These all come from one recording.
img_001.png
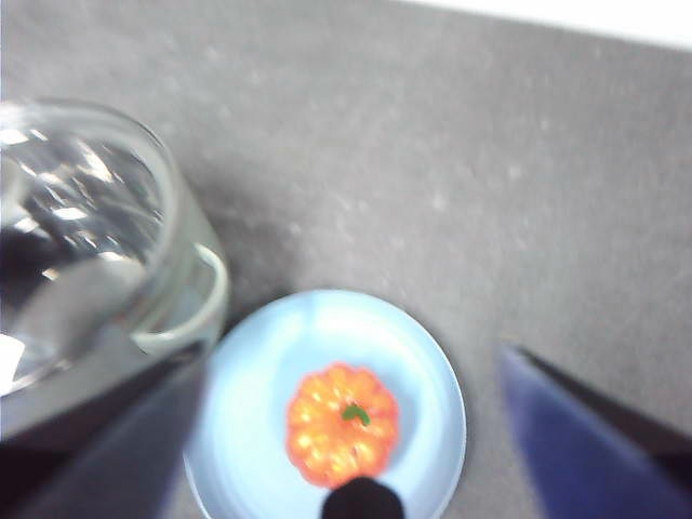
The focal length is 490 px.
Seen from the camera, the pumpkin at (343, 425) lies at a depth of 313 mm.
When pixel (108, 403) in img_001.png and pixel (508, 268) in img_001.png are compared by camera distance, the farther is pixel (508, 268) in img_001.png.
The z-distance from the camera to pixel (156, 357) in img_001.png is 308 mm.
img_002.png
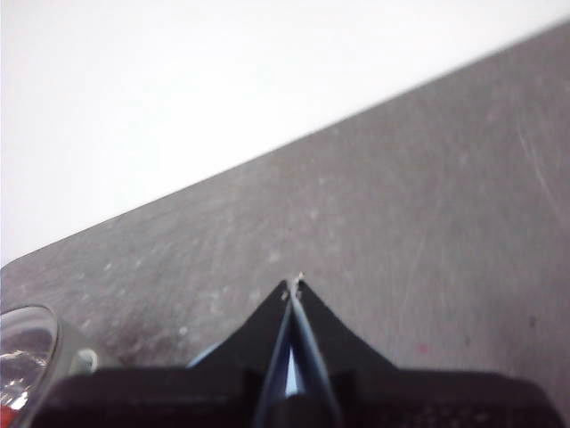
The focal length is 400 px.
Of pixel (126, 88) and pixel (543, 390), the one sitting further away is pixel (126, 88).
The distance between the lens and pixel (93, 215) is 922 mm.
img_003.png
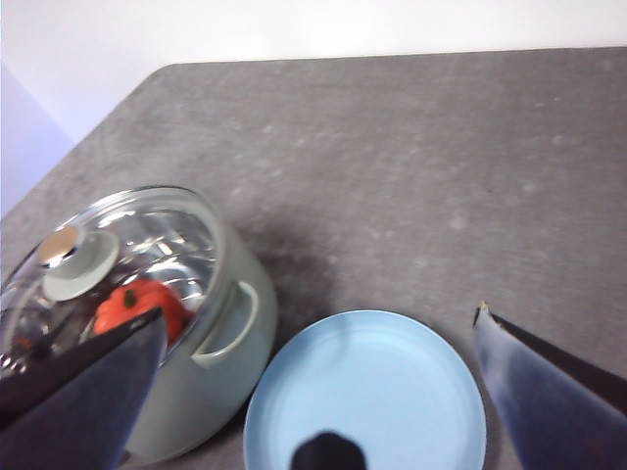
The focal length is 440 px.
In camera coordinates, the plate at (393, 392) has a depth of 392 mm.
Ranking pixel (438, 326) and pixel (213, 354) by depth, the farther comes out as pixel (438, 326).
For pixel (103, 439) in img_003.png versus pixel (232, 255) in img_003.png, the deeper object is pixel (232, 255) in img_003.png.
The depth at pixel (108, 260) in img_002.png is 756 mm.
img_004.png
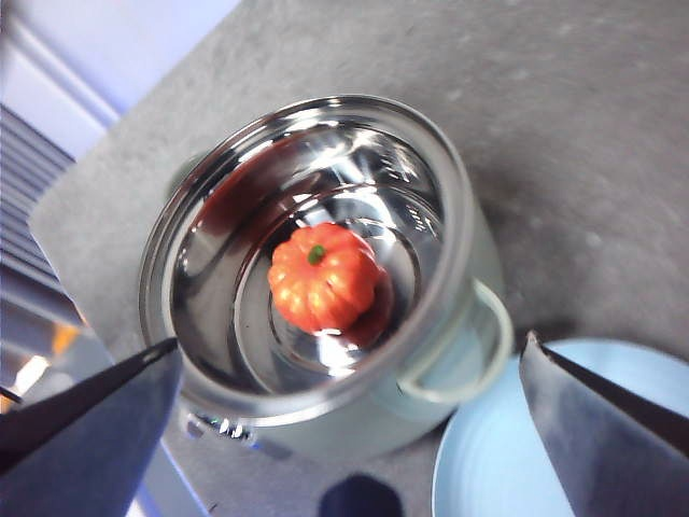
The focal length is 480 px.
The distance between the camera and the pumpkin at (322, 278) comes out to 330 mm.
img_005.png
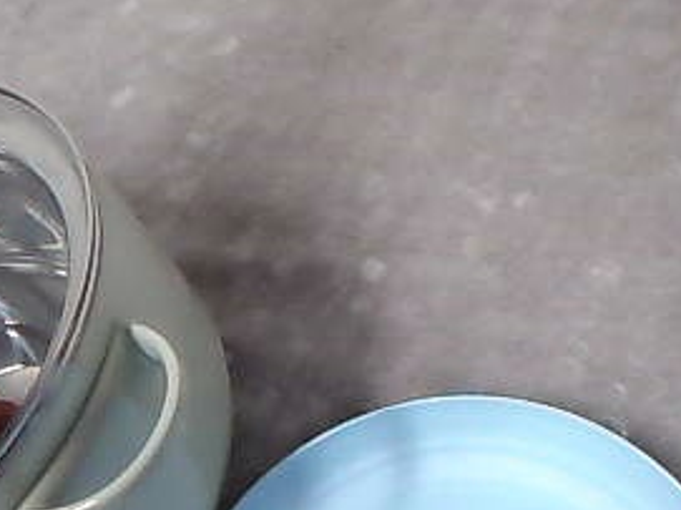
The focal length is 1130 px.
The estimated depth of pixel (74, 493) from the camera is 344 mm.
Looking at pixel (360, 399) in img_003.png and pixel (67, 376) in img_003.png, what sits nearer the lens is pixel (67, 376) in img_003.png.
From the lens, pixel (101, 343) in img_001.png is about 272 mm away.
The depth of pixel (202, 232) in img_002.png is 680 mm.
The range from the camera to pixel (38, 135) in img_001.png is 377 mm.
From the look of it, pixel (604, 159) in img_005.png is 498 mm from the camera.
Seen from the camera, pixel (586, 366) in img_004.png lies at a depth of 324 mm.
